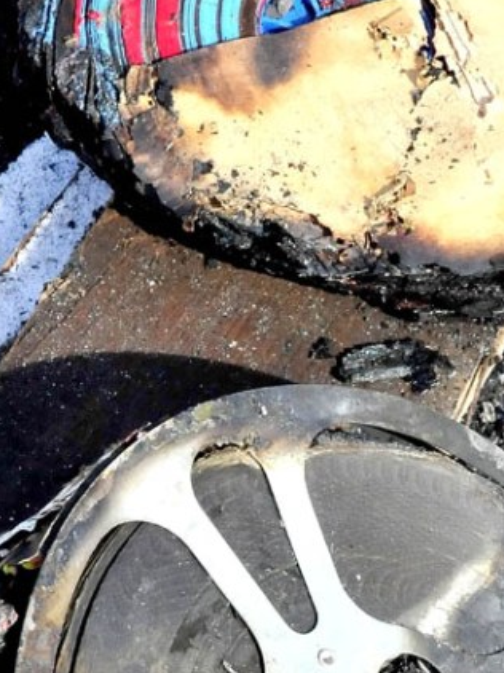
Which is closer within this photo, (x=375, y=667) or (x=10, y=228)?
(x=375, y=667)

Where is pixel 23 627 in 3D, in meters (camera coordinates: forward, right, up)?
(2.00, -0.28, -0.36)

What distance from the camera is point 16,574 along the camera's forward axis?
2.07 metres

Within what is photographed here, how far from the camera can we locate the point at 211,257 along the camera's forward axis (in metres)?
2.49

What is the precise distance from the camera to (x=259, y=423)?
85.5 inches

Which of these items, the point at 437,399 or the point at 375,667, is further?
the point at 437,399

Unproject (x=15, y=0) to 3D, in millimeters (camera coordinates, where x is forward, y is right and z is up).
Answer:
(2514, -355, 503)

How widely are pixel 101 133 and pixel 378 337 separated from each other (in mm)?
549

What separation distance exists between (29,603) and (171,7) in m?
0.87

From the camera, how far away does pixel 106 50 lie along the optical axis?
2.30 metres

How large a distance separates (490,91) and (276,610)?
0.80 meters

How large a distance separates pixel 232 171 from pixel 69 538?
57 cm

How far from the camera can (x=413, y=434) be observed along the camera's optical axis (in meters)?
2.21

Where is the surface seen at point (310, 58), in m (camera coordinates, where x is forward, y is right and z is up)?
(2.32, 0.08, 0.39)

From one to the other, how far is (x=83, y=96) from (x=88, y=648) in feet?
2.50

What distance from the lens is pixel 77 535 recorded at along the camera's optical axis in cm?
206

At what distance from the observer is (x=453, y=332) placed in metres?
2.56

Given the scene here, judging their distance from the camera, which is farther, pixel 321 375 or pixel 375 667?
pixel 321 375

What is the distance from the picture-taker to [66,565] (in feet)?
6.71

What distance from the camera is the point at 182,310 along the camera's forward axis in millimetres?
2507

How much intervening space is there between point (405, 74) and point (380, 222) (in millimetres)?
231
